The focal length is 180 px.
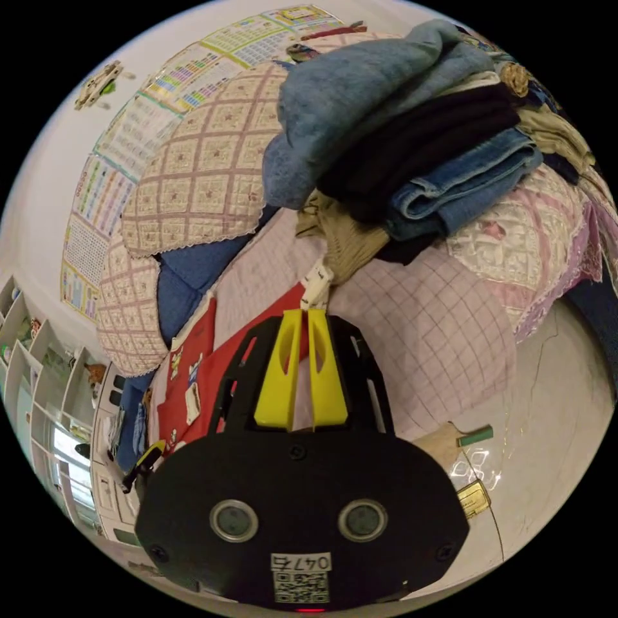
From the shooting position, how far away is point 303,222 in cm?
32.6

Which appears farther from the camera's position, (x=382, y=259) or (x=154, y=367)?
(x=154, y=367)

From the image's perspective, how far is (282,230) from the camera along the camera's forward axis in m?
0.390

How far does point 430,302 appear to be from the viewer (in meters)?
0.131

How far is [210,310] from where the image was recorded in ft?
1.361

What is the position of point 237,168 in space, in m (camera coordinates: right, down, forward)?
(-0.203, -0.391, 0.376)

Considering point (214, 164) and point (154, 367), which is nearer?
point (214, 164)

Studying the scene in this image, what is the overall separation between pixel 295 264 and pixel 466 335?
0.249 meters

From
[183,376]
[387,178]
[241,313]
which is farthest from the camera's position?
[183,376]

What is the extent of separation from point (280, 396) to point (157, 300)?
29.84 inches

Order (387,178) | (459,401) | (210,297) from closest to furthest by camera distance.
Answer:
1. (459,401)
2. (387,178)
3. (210,297)

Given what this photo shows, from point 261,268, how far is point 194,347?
10.50 inches

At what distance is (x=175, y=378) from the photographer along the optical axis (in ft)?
1.402

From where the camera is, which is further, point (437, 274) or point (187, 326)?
point (187, 326)

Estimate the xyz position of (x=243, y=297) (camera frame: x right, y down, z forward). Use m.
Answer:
(-0.141, -0.030, 0.353)

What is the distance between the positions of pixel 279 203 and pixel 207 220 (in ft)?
1.356

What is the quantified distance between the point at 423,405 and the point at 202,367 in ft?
1.114

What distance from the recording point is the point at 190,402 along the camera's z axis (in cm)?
27.4

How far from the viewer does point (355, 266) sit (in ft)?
0.589

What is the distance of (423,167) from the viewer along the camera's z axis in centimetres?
10.1

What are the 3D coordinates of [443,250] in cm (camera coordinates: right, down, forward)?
(12.7, -5.9, 14.1)

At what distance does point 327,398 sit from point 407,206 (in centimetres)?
14.2

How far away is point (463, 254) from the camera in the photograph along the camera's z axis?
0.126 metres
